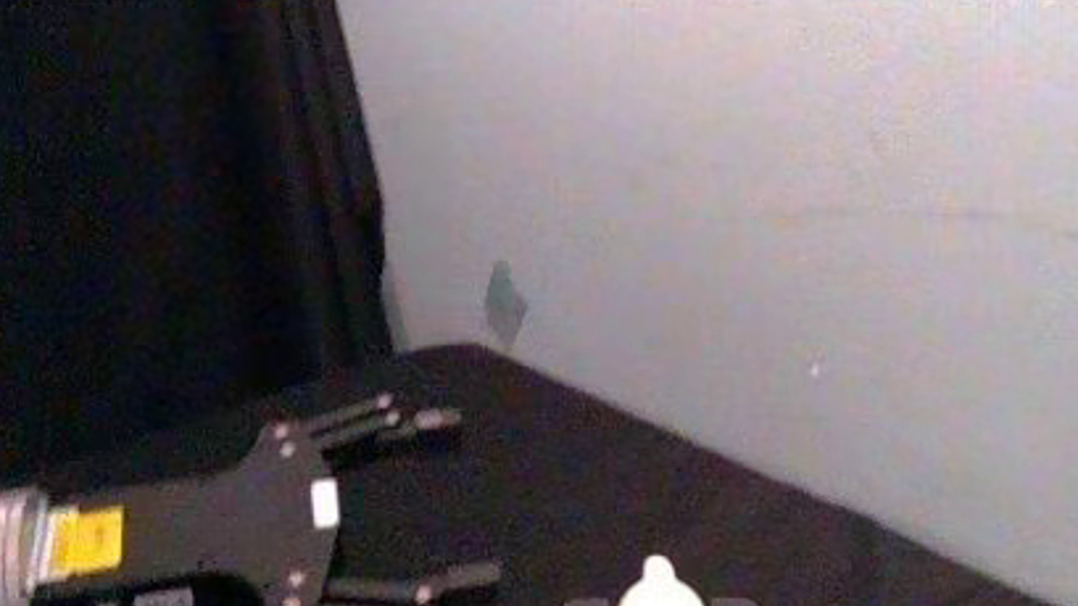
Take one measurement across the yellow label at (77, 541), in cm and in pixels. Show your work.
Actual size ≈ 2.2 cm
Endpoints: (54, 541), (122, 541)
Apparent size = 122 − 54 = 68 px
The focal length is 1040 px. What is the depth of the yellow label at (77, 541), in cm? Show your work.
Distance from the camera = focal length × actual size / apparent size = 1040 × 2.2 / 68 = 33.6 cm
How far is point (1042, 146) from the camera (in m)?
0.423
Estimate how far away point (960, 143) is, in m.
0.453
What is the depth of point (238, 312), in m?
0.996
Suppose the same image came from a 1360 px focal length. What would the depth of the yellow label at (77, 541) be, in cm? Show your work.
Distance from the camera = focal length × actual size / apparent size = 1360 × 2.2 / 68 = 44.0 cm
